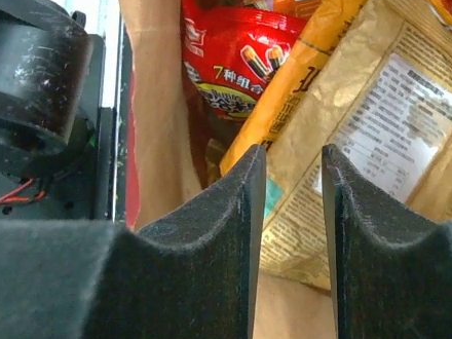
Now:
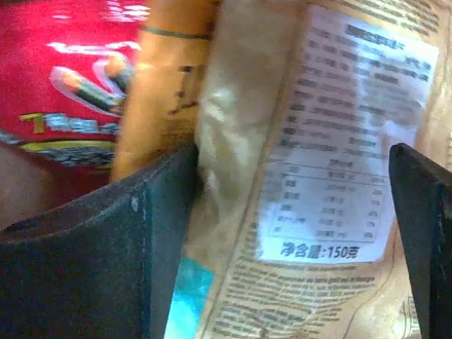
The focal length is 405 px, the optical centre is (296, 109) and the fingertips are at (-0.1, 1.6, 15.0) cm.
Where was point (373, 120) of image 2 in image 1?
[409, 133]
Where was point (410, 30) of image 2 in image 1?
[449, 85]
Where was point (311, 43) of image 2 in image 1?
[385, 73]
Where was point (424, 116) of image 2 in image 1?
[444, 144]
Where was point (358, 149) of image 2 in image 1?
[394, 147]
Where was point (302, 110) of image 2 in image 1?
[367, 109]
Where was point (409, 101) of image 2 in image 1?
[436, 129]
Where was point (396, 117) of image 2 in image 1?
[424, 137]
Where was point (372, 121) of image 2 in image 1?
[408, 134]
